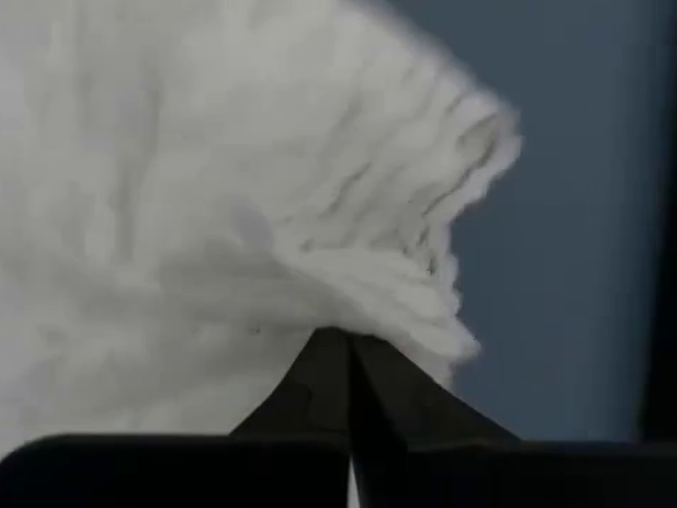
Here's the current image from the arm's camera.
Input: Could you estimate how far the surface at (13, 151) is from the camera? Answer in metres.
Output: 0.124
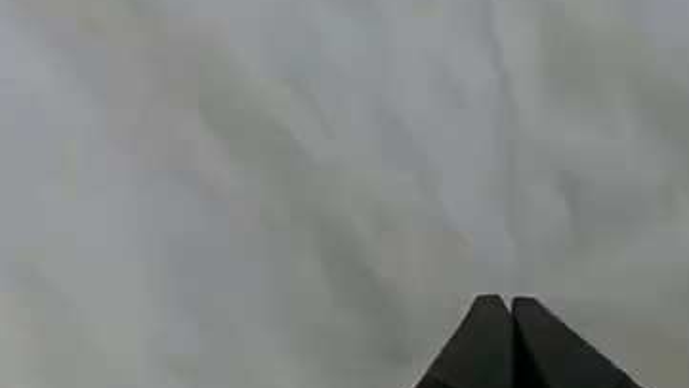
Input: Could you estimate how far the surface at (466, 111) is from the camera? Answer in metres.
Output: 0.141
